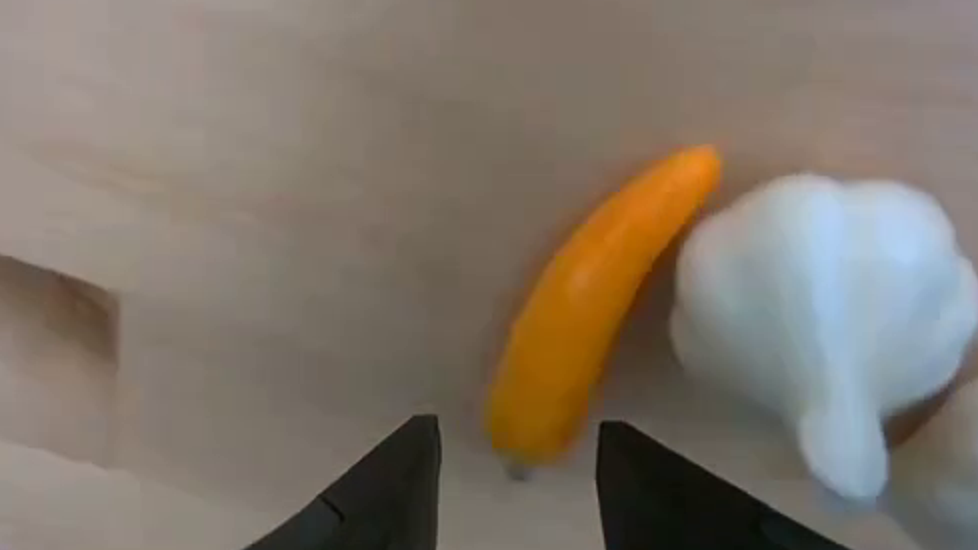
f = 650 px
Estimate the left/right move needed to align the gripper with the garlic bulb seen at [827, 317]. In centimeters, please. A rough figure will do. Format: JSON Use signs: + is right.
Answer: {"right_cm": 3}
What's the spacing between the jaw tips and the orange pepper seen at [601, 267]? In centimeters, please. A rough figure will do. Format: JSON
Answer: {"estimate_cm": 4}
